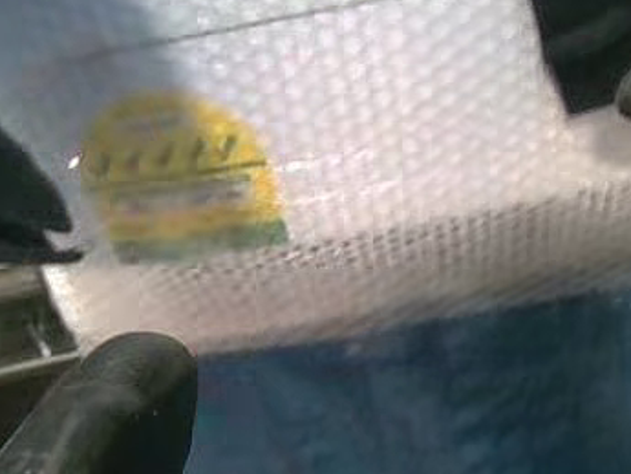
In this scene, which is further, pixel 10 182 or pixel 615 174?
pixel 615 174

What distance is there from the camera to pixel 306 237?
331mm

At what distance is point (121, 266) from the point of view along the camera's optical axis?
12.87 inches

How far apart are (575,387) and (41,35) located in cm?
31.8

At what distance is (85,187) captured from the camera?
306 mm

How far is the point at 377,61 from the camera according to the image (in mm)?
296

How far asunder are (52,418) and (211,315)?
0.276 metres

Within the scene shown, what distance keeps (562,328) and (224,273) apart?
0.611 feet

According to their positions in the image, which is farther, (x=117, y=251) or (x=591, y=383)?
(x=591, y=383)

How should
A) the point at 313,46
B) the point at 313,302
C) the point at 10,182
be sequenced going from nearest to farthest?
the point at 10,182 → the point at 313,46 → the point at 313,302

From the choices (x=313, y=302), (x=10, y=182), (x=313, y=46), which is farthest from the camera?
(x=313, y=302)

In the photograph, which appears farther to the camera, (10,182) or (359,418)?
(359,418)

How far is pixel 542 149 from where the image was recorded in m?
0.325

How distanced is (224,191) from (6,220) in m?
0.115

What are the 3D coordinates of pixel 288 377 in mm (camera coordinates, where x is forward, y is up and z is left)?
(375, -72, 14)

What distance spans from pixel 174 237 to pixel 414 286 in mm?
114

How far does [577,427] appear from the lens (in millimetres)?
415

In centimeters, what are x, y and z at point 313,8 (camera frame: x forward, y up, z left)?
(28.6, 8.5, 0.0)

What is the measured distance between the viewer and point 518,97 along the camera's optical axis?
310 mm

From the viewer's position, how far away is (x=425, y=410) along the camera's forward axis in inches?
15.77

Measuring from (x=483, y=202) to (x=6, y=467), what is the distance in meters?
0.289

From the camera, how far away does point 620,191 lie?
0.344 m

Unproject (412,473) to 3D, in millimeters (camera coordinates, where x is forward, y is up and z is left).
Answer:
(412, -136, -55)
